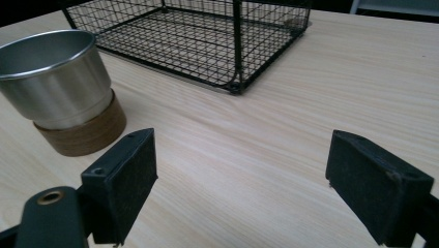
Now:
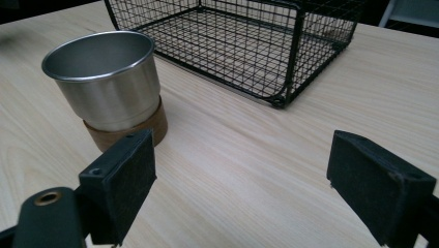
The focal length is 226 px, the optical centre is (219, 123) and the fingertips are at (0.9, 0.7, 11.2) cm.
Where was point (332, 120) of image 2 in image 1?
[288, 100]
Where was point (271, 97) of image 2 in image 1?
[227, 84]
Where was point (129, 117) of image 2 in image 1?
[79, 112]
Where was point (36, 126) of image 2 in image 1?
out of view
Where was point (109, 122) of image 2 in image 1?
[58, 119]
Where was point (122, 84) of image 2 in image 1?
[64, 77]
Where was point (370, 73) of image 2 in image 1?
[325, 55]
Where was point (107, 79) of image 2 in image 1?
[46, 73]
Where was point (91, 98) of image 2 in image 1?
[33, 95]
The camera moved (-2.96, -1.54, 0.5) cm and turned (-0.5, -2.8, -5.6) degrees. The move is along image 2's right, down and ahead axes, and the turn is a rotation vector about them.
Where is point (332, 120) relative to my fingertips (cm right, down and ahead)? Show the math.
Same point in image 1: (288, 100)
Lens distortion: small
Without the rotation = (288, 100) rotated by (0.5, 2.8, 5.6) degrees = (302, 105)
Parallax in x = 302 − 332 = -30 px
Pixels from centre = 302 − 219 = 83 px
Depth = (focal length × move right − pixels from centre × move ahead) / parallax = (226 × (-2.96) − 83 × 0.5) / (-30) = (-668.96 − 41.5) / (-30) = -710.46 / (-30) = 23.7 cm
Right of the camera ≈ 12.0 cm
Down from the camera ≈ -0.4 cm
From the fingertips = (right, down, depth) − fingertips = (12.0, -0.4, 23.7) − (0.9, 0.7, 11.2) = (11.1, -1.1, 12.5) cm
Would the fingertips close on that exact spot? no
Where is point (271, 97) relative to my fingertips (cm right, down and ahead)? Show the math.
Same point in image 1: (227, 84)
Lens distortion: small
Without the rotation = (227, 84) rotated by (0.5, 2.8, 5.6) degrees = (242, 83)
Parallax in x = 242 − 271 = -29 px
Pixels from centre = 242 − 219 = 23 px
Depth = (focal length × move right − pixels from centre × move ahead) / parallax = (226 × (-2.96) − 23 × 0.5) / (-29) = (-668.96 − 11.5) / (-29) = -680.46 / (-29) = 23.5 cm
Right of the camera = (x − centre x) × depth / focal length = (271 − 219) × 23.5 / 226 = 5.4 cm
Down from the camera = (y − centre y) × depth / focal length = (97 − 123) × 23.5 / 226 = -2.7 cm
From the fingertips = (right, down, depth) − fingertips = (5.4, -2.7, 23.5) − (0.9, 0.7, 11.2) = (4.5, -3.4, 12.3) cm
Would the fingertips close on that exact spot? no
